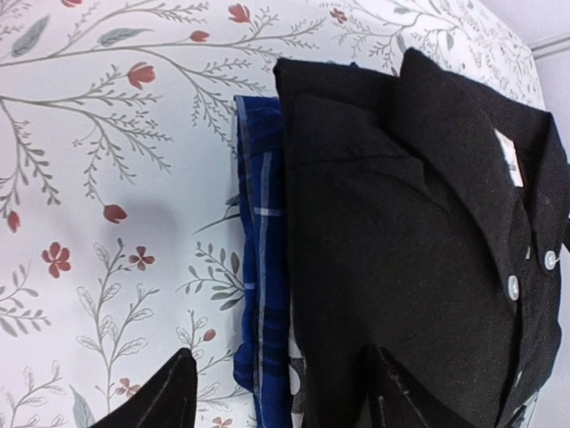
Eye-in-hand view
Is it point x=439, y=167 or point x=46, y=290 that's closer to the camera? point x=439, y=167
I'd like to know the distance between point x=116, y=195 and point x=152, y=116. 45 mm
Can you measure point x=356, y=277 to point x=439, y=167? 48 mm
